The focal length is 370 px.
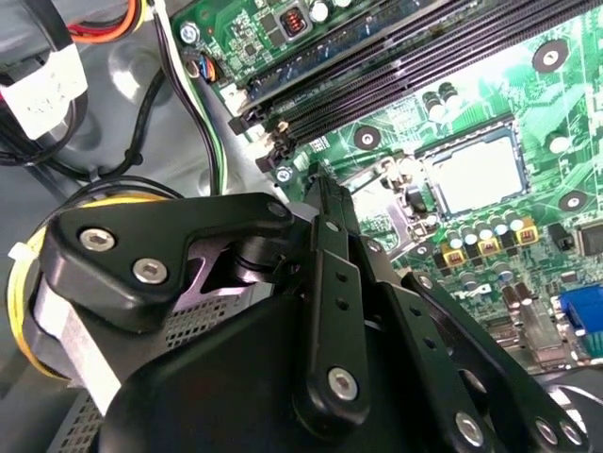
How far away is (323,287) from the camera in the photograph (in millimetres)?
88

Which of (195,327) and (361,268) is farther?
(195,327)

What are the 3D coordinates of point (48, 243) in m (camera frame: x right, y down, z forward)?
(-0.049, 0.004, 0.071)

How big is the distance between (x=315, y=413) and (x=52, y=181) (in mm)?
207

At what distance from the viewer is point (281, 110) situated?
163 mm

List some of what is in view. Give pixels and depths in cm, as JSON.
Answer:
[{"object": "cpu", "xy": [477, 171], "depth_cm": 16.6}]

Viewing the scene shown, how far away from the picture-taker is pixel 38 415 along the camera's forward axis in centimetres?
15.5

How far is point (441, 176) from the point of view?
0.558 feet

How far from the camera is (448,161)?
0.165 metres

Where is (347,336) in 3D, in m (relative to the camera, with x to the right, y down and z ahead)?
(0.010, 0.023, 0.076)

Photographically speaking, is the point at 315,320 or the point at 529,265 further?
the point at 529,265

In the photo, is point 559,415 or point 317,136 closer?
point 559,415

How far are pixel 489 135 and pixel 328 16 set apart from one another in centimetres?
8.4

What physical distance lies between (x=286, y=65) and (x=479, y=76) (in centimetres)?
7.7

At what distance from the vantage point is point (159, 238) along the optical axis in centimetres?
8.4

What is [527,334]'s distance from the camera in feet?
0.733

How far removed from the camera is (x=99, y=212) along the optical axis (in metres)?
0.081

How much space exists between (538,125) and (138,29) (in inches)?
6.96
